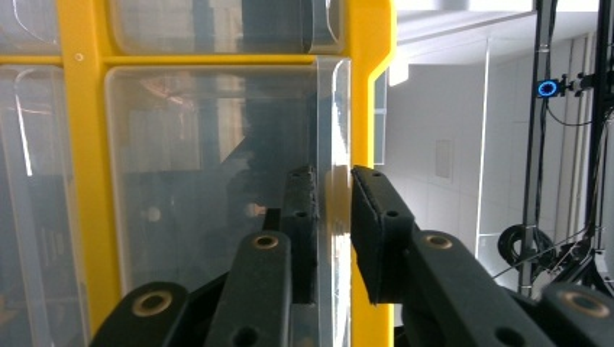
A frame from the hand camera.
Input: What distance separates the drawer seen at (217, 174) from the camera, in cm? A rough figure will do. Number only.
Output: 10
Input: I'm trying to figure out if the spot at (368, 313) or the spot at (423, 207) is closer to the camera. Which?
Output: spot at (368, 313)
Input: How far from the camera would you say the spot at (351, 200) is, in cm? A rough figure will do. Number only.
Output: 9
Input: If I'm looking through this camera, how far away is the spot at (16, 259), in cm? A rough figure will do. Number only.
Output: 11
